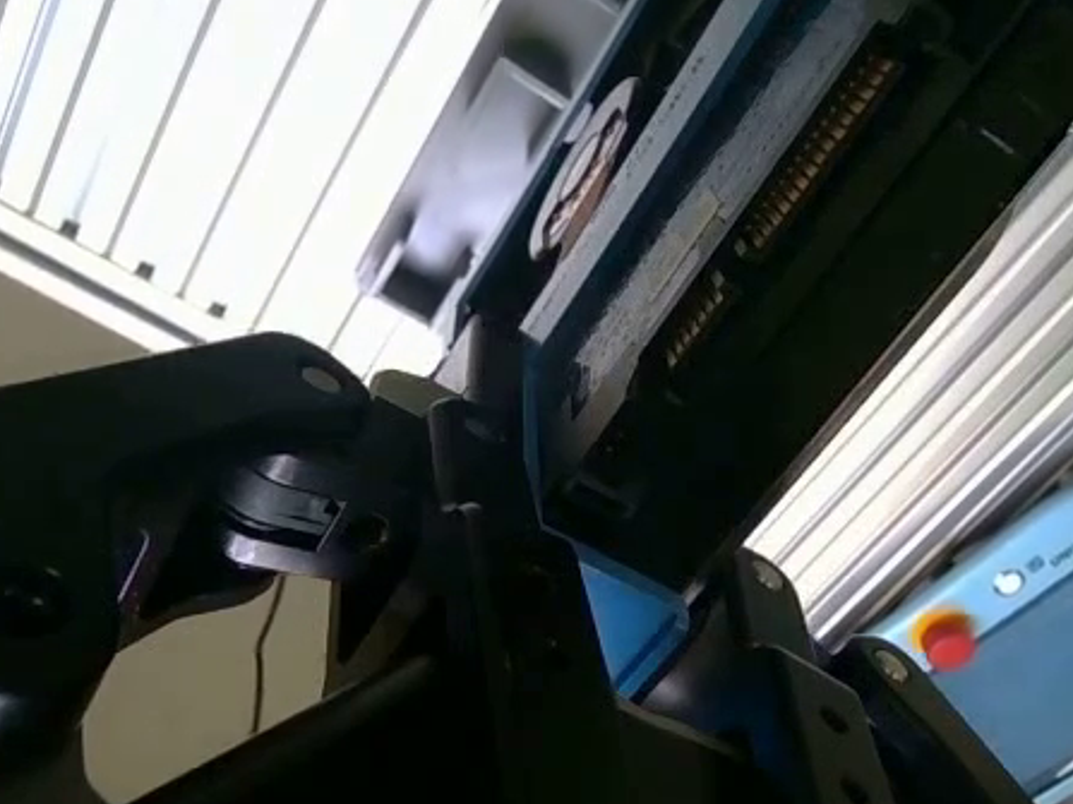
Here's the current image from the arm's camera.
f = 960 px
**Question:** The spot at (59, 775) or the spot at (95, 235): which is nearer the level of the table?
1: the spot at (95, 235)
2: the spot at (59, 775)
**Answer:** 1: the spot at (95, 235)

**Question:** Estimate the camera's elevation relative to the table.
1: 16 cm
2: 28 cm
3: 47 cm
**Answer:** 3: 47 cm

